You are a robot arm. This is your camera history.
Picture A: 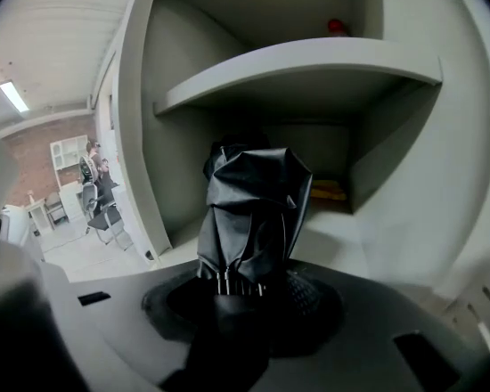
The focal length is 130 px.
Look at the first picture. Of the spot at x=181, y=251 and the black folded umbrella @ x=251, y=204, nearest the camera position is the black folded umbrella @ x=251, y=204.
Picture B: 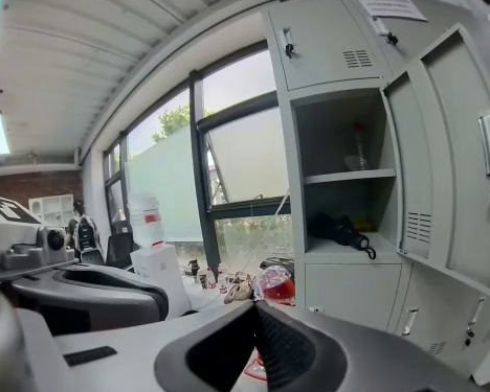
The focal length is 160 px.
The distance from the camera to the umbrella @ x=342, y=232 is forty centimetres.
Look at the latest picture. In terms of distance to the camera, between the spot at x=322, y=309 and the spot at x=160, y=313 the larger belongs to the spot at x=322, y=309.
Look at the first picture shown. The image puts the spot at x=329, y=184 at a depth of thirty-three centimetres.
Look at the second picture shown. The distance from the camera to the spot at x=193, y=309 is one hundred twenty centimetres.
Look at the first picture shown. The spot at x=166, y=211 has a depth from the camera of twenty centimetres.
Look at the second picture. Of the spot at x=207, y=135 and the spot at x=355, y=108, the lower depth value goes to the spot at x=355, y=108.
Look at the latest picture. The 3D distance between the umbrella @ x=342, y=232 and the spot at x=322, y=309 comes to twenty-three centimetres.
